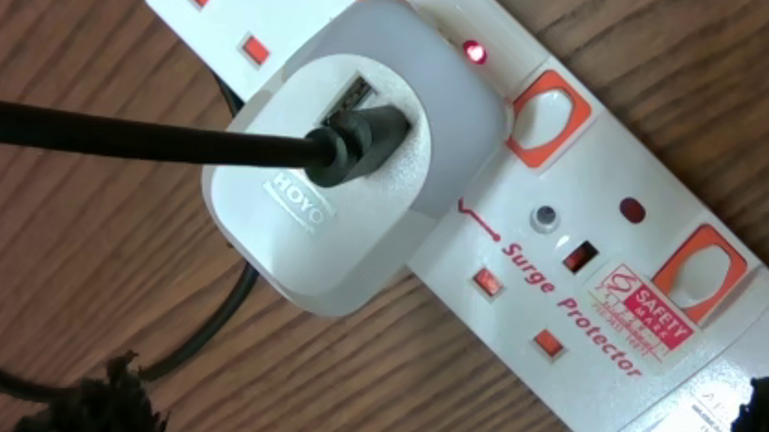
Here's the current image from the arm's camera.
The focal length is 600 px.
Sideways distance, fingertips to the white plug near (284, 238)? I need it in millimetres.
Left by 37 mm.
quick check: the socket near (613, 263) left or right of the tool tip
Right.
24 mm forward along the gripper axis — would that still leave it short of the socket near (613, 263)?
Yes.
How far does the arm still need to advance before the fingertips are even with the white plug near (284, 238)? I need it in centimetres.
4 cm.
